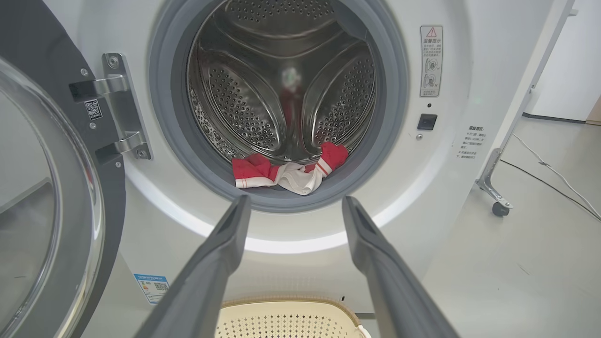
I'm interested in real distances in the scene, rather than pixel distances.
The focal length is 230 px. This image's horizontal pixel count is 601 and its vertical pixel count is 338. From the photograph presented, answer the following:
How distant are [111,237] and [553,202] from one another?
5.495 feet

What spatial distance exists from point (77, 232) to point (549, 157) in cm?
223.3

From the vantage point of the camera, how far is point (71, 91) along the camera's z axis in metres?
0.208

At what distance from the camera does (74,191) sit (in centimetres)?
21.9

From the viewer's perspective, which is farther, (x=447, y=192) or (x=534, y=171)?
(x=534, y=171)

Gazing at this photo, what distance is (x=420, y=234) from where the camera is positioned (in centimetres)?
38.2

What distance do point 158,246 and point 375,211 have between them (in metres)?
0.377

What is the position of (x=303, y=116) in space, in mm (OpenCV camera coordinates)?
(6, -176, 628)

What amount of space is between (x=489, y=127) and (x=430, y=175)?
3.54 inches

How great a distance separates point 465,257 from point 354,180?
68.7 cm

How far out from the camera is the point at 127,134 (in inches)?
11.56

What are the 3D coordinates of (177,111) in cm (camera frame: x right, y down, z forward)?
(-16.1, -9.0, 29.7)

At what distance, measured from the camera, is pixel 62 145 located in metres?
0.203

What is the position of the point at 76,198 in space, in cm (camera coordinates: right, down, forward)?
(-22.5, 1.8, 22.1)

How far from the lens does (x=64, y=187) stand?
20.8 centimetres

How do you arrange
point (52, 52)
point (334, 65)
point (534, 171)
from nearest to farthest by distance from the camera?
point (52, 52), point (334, 65), point (534, 171)

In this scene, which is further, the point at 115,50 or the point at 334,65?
the point at 334,65

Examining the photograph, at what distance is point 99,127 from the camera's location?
9.55 inches

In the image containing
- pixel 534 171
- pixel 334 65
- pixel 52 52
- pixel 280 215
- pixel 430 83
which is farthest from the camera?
pixel 534 171

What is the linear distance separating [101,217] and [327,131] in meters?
0.532

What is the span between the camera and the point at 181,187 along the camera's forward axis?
34.5cm

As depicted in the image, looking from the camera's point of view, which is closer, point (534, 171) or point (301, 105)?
point (301, 105)

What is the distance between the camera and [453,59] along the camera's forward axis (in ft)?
0.811
